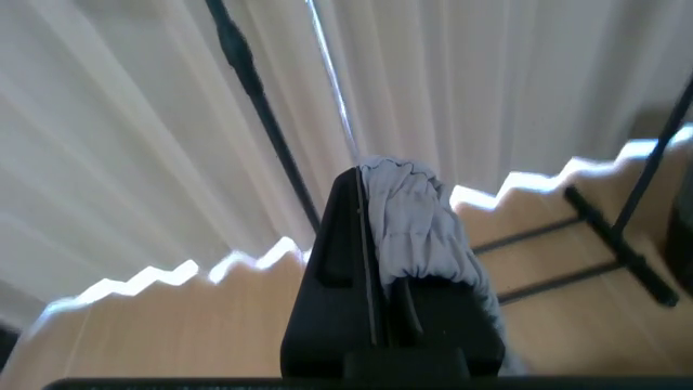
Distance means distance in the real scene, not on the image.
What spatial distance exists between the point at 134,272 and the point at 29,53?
0.768 meters

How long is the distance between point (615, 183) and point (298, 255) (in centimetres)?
102.3

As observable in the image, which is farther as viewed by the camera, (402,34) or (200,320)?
(200,320)

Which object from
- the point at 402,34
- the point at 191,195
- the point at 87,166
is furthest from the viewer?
the point at 191,195

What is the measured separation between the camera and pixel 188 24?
647mm

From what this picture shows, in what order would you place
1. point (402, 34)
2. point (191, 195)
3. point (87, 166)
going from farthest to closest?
point (191, 195) → point (87, 166) → point (402, 34)

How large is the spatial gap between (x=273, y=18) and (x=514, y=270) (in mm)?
881

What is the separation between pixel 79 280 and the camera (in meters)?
1.211

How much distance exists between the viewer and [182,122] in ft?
2.676

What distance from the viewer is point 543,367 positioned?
0.819m

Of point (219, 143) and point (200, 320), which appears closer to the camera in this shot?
point (219, 143)

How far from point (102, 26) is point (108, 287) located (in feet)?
3.214

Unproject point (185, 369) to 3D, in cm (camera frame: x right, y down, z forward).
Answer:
(-45.8, 52.5, 103.9)

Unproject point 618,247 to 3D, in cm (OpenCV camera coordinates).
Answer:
(73.9, 14.6, 92.8)

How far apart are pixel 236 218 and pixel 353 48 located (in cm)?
60.9

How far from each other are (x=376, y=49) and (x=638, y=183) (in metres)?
0.672

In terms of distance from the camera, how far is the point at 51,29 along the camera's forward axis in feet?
2.232

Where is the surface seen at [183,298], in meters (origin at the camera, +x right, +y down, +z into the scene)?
(-0.539, 0.363, 1.209)

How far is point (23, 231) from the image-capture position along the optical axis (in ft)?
3.322

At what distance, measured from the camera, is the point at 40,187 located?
909 mm

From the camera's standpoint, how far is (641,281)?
0.871 metres

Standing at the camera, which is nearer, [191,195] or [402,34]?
[402,34]

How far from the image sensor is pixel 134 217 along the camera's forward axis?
1.020 m
